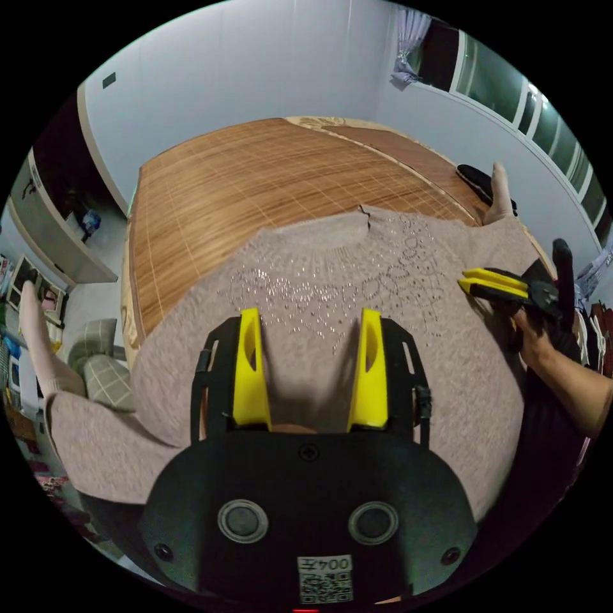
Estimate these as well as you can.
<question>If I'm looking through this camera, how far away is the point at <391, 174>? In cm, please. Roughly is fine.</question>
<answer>Around 46 centimeters.</answer>
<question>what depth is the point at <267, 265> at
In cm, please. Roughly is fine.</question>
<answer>Around 27 centimeters.</answer>
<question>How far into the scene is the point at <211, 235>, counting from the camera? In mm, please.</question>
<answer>Around 296 millimeters.</answer>
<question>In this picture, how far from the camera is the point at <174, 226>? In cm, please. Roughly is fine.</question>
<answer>Around 31 centimeters.</answer>
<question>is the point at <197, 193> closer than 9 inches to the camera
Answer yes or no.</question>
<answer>No.</answer>
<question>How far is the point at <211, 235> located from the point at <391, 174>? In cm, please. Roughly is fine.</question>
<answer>Around 59 centimeters.</answer>
